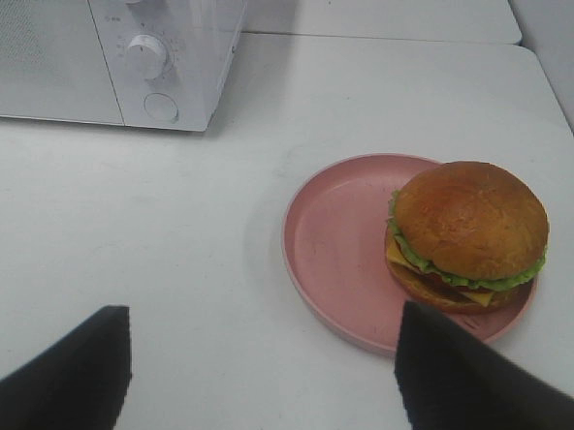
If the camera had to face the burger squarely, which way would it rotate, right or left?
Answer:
right
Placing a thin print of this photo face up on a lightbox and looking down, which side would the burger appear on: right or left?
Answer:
right
